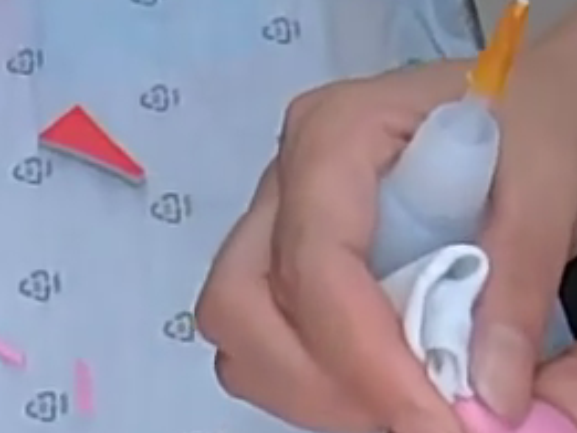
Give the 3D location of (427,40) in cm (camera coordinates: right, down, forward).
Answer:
(4.5, -5.7, 42.4)

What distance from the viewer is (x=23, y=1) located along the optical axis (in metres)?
0.43

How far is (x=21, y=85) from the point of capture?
41.3 cm

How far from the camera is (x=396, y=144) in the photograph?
0.786 feet

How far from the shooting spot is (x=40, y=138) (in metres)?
0.40

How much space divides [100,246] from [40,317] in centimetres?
2.9

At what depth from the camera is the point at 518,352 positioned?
21.6 centimetres

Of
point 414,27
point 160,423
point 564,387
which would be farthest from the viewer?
point 414,27

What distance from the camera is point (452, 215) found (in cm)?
22.8

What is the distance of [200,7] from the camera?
16.71 inches

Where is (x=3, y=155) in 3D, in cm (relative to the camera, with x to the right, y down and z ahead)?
(-9.0, -1.9, 40.4)

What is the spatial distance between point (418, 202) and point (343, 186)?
13 millimetres

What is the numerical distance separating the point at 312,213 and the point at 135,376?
0.16 metres

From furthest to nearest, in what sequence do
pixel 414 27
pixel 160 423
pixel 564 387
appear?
1. pixel 414 27
2. pixel 160 423
3. pixel 564 387

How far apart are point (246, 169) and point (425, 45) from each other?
74 mm

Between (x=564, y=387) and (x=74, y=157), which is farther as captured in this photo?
(x=74, y=157)

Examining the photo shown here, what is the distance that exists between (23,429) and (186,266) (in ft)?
0.22

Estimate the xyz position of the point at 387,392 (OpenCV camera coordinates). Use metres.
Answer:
(0.016, 0.029, 0.213)

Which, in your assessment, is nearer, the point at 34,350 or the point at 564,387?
the point at 564,387

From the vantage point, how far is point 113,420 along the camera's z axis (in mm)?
368

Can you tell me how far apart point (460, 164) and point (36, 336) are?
0.19 meters

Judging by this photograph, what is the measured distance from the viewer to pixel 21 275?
0.39 m
